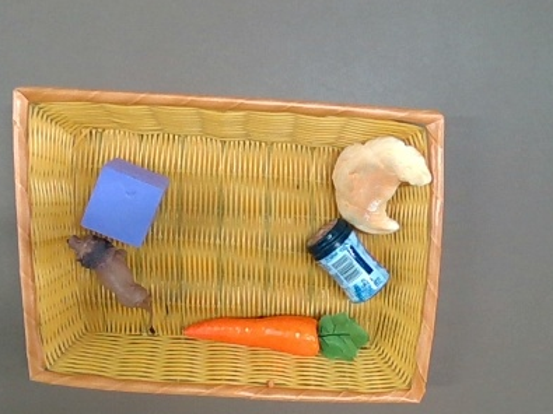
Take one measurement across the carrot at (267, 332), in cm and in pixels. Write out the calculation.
True span: about 13.2 cm
Opposite edges: (193, 325), (318, 337)
Span in the image = sqrt((318 - 193)^2 + (337 - 325)^2) = 126 px
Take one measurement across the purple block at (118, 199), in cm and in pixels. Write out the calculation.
True span: about 5.9 cm
Opposite edges: (94, 190), (154, 214)
Span in the image = sqrt((154 - 94)^2 + (214 - 190)^2) = 65 px
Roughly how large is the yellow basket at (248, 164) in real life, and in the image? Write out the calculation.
True span: about 39.4 cm
Opposite edges: (18, 236), (439, 258)
Span in the image = sqrt((439 - 18)^2 + (258 - 236)^2) = 422 px
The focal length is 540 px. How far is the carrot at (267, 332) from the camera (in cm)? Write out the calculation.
Distance = focal length * true span / span in the image = 540 * 13.2 / 126 = 56.6 cm
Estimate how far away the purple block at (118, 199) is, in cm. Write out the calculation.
Distance = focal length * true span / span in the image = 540 * 5.9 / 65 = 49.0 cm
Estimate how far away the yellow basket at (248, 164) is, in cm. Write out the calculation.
Distance = focal length * true span / span in the image = 540 * 39.4 / 422 = 50.4 cm
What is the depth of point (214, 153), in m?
0.553
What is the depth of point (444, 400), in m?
0.600
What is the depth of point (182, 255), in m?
0.571
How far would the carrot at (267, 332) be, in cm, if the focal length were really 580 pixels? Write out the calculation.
Distance = focal length * true span / span in the image = 580 * 13.2 / 126 = 60.8 cm
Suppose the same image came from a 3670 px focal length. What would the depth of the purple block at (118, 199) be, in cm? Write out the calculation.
Distance = focal length * true span / span in the image = 3670 * 5.9 / 65 = 333.1 cm
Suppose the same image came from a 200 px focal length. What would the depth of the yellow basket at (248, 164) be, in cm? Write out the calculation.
Distance = focal length * true span / span in the image = 200 * 39.4 / 422 = 18.7 cm
